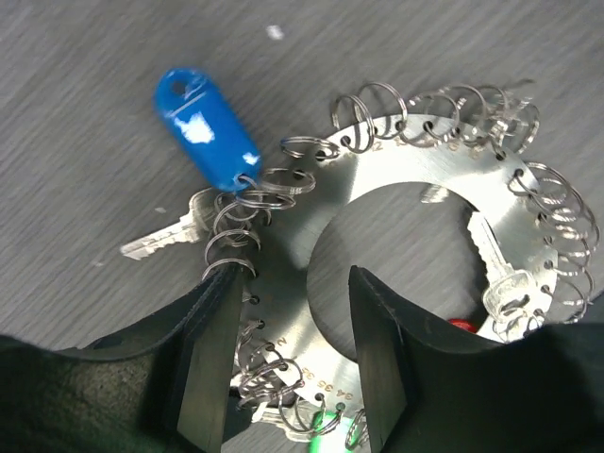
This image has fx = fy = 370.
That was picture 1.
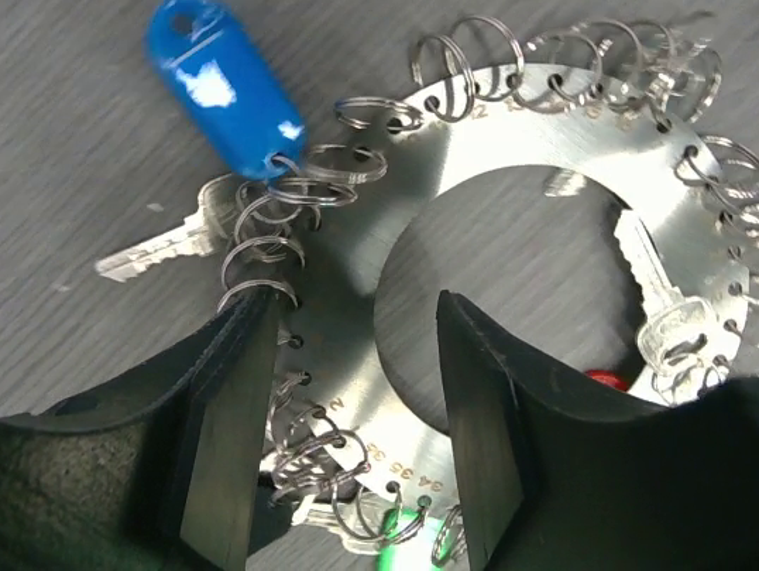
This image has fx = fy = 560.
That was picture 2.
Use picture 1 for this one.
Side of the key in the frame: left.
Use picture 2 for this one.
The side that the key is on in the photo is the left.
